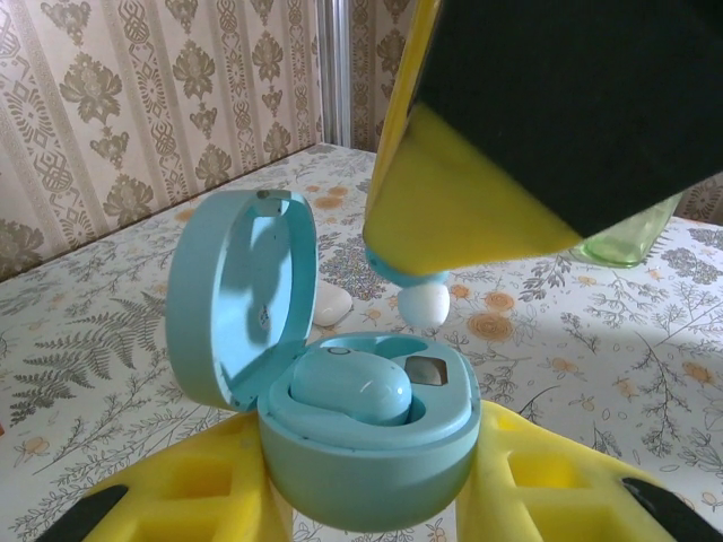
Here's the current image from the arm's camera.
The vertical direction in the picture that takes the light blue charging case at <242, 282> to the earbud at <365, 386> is down.
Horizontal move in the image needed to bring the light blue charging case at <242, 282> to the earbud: right.
